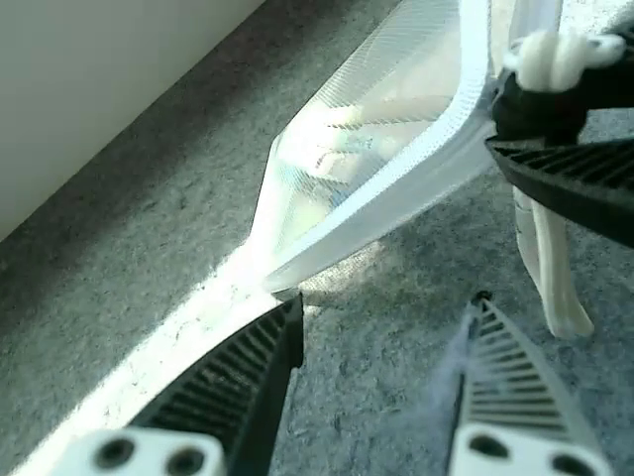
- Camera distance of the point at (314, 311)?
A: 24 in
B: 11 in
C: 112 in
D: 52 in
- B
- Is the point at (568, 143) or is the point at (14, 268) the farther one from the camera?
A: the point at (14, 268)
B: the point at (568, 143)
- A
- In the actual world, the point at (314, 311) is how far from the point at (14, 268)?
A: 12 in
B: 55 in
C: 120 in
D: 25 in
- A
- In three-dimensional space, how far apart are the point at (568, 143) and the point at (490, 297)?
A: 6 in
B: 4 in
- A
